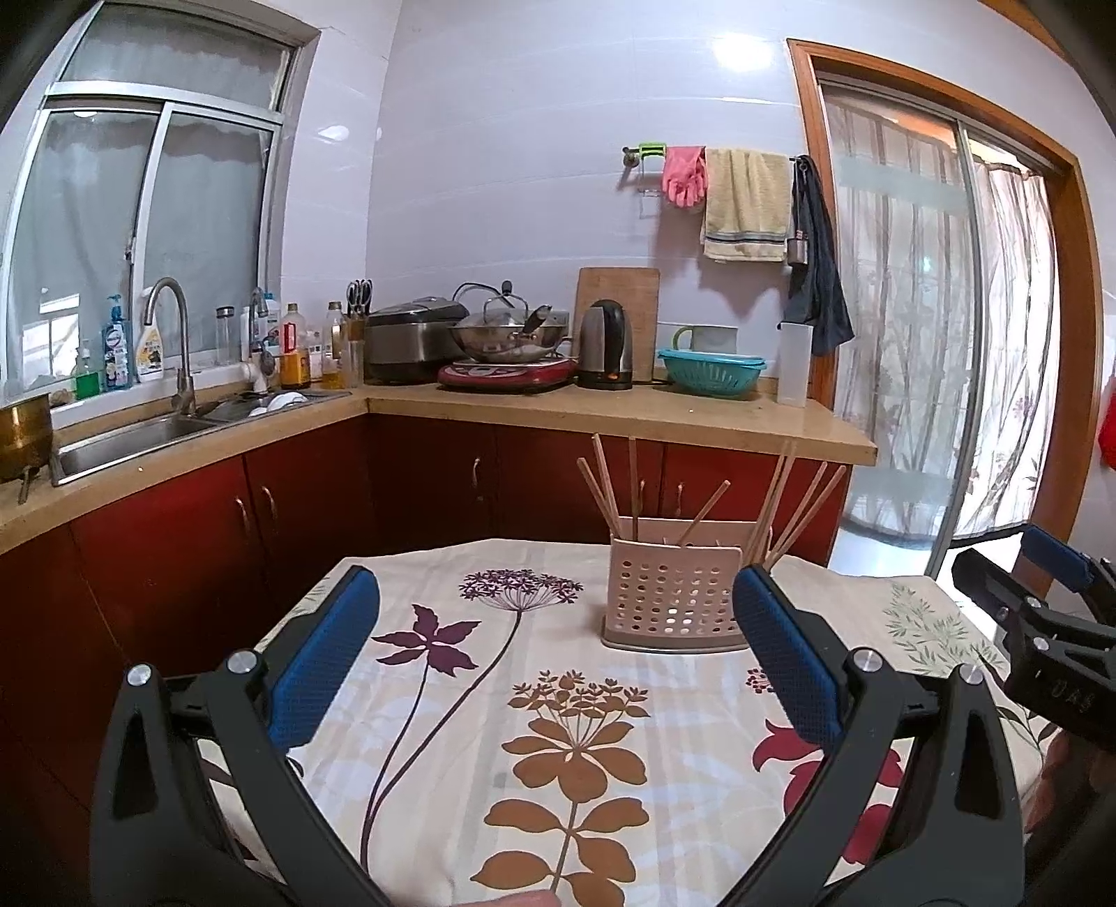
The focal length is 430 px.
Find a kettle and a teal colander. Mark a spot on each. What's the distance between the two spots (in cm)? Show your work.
Kettle: pixel (605, 346), depth ≈ 105.0 cm
Teal colander: pixel (709, 369), depth ≈ 99.2 cm
Difference across the image ≈ 25.9 cm
Depth difference = 105.0 - 99.2 = 5.8 cm
Distance = sqrt(difference across the image^2 + depth difference^2) = sqrt(25.9^2 + 5.8^2) = 26.5 cm
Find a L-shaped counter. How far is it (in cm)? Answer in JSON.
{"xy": [614, 411], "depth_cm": 83.4}
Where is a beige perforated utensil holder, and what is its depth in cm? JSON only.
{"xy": [673, 594], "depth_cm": 42.8}
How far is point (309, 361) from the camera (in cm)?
119.4
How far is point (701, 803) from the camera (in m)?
0.252
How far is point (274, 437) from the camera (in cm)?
73.4
